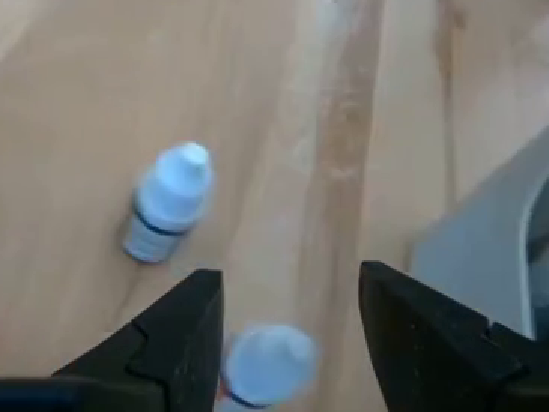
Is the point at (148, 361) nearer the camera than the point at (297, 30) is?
yep

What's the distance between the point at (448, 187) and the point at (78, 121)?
15.9 centimeters

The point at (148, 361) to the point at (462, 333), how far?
4.5 centimeters

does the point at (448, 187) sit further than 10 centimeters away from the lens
yep

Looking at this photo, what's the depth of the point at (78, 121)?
15.7 centimeters

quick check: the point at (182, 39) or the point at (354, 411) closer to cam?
the point at (354, 411)

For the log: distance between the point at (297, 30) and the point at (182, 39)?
6.1 centimeters

